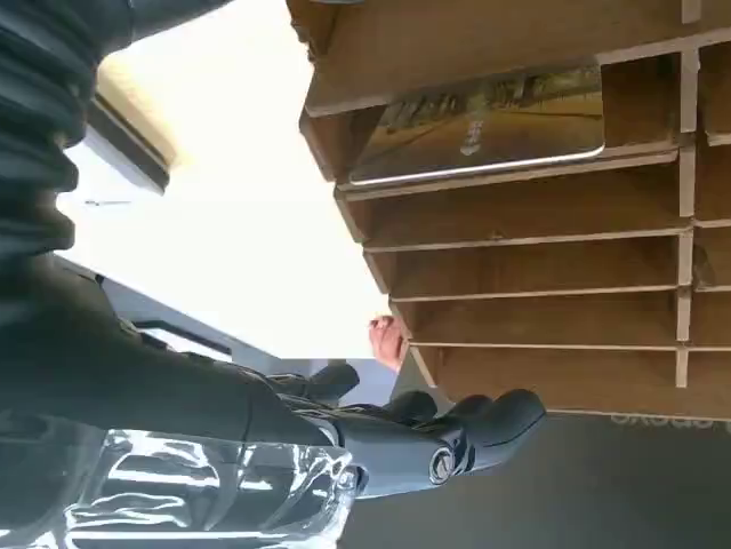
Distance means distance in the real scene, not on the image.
From the point at (355,192) to the point at (313,255) it is 28.1 cm.
The distance separating the point at (487,46) and the point at (200,120) is roughly 20.8 cm.
From the viewpoint of this photo, the point at (200,120) is 29.0 cm away.
In this image, the point at (355,192) is behind the point at (487,46) by roughly 3.6 cm.
